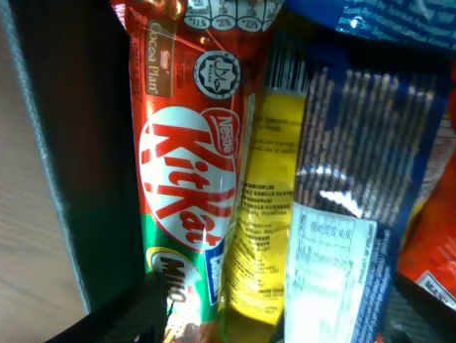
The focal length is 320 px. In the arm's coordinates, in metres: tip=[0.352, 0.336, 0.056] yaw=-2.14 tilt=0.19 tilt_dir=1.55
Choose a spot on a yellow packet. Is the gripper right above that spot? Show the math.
Yellow packet: at (263, 223)
Where the gripper would land: (272, 269)
Gap right in the image: about -0.004 m
Gap up in the image: about 0.017 m
Image right, in the arm's axes = (cos(yaw), sin(yaw)) = (cos(-2.14), sin(-2.14)) = (-0.539, -0.842)
Image up, in the arm's axes = (-sin(yaw), cos(yaw)) = (0.842, -0.539)
Move = gap right * image right + gap up * image up = -0.004 * (-0.539, -0.842) + 0.017 * (0.842, -0.539) = (0.016, -0.006) m
Target = tip + move = (0.352, 0.336) + (0.016, -0.006) = (0.368, 0.330) m
Length of the move = sqrt(0.016^2 + (-0.006)^2) = 0.017 m
Lined up (within 0.02 m)? 0.017 < 0.02, so yes
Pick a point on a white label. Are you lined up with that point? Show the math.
White label: at (343, 252)
Where the gripper would land: (272, 269)
Gap right in the image: about 0.019 m
Gap up in the image: about 0.020 m
Image right, in the arm's axes = (cos(yaw), sin(yaw)) = (cos(-2.14), sin(-2.14)) = (-0.539, -0.842)
Image up, in the arm's axes = (-sin(yaw), cos(yaw)) = (0.842, -0.539)
Move = gap right * image right + gap up * image up = 0.019 * (-0.539, -0.842) + 0.020 * (0.842, -0.539) = (0.007, -0.027) m
Target = tip + move = (0.352, 0.336) + (0.007, -0.027) = (0.359, 0.309) m
Length of the move = sqrt(0.007^2 + (-0.027)^2) = 0.028 m
Lined up (within 0.02 m)? 0.028 >= 0.02, so no
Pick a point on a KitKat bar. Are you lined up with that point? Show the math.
KitKat bar: at (187, 183)
Where the gripper would land: (272, 269)
Gap right in the image: about -0.020 m
Gap up in the image: about 0.037 m
Image right, in the arm's axes = (cos(yaw), sin(yaw)) = (cos(-2.14), sin(-2.14)) = (-0.539, -0.842)
Image up, in the arm's axes = (-sin(yaw), cos(yaw)) = (0.842, -0.539)
Move = gap right * image right + gap up * image up = -0.020 * (-0.539, -0.842) + 0.037 * (0.842, -0.539) = (0.042, -0.003) m
Target = tip + move = (0.352, 0.336) + (0.042, -0.003) = (0.394, 0.333) m
Length of the move = sqrt(0.042^2 + (-0.003)^2) = 0.042 m
Lined up (within 0.02 m)? 0.042 >= 0.02, so no
